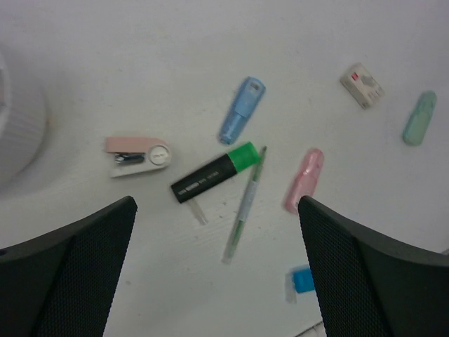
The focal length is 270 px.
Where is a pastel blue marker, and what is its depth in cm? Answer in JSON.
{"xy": [240, 110], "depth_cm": 31.6}
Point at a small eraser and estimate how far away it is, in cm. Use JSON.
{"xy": [362, 85], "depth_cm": 35.3}
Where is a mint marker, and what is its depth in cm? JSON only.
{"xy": [419, 118], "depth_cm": 38.0}
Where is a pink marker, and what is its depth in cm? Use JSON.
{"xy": [304, 180], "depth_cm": 33.4}
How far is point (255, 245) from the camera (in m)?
0.327
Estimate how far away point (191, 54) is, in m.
0.317
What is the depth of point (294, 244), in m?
0.339
